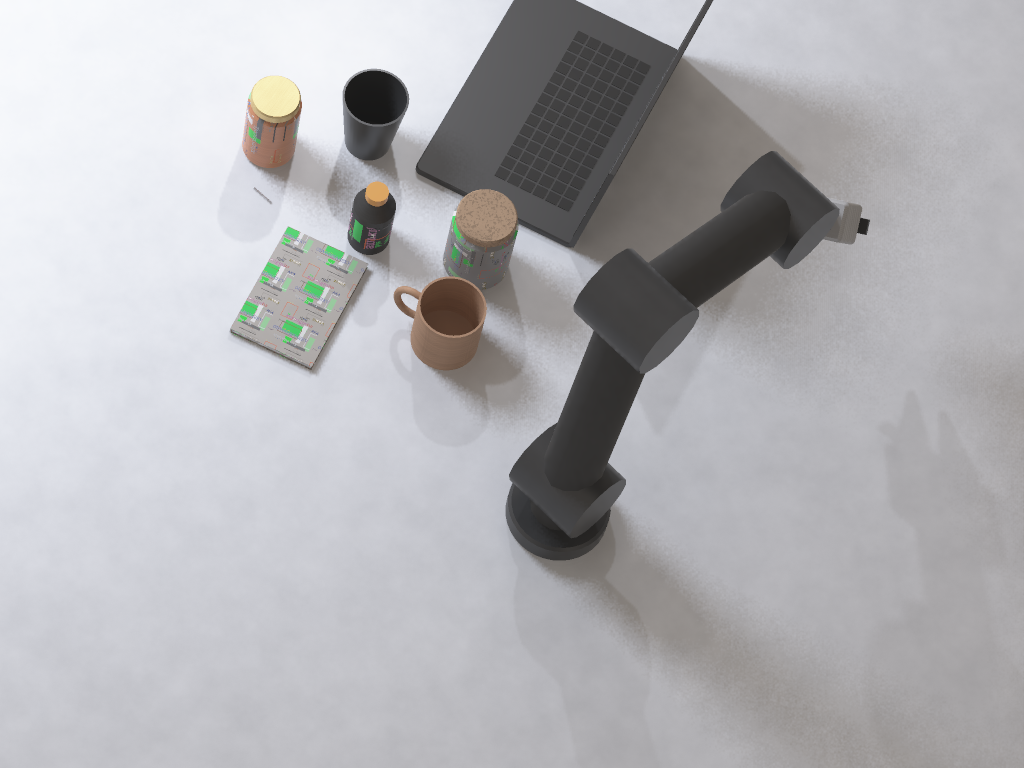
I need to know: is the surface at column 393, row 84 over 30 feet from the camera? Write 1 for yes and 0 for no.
0

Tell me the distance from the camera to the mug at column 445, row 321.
18.0 feet.

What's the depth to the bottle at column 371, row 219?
17.8 feet.

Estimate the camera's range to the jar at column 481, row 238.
17.7 feet.

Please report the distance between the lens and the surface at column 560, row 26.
18.7 feet.

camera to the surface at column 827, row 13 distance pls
18.9 feet.

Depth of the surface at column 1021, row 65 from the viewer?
19.0 feet.

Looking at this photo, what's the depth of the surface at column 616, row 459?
17.8 feet.

